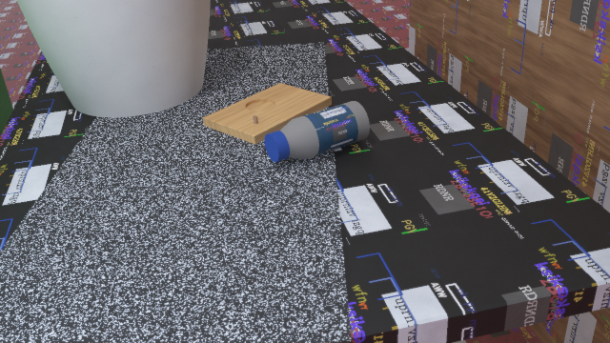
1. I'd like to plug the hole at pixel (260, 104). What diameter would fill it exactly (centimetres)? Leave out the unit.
3.8
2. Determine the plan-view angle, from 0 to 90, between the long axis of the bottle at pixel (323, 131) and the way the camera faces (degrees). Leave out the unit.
61
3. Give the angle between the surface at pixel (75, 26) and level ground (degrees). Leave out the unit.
81
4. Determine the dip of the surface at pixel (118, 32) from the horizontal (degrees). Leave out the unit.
80
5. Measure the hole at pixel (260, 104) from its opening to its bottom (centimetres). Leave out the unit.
0.4
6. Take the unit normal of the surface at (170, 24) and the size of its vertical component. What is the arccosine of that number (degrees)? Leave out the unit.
80
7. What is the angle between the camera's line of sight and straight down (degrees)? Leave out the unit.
61
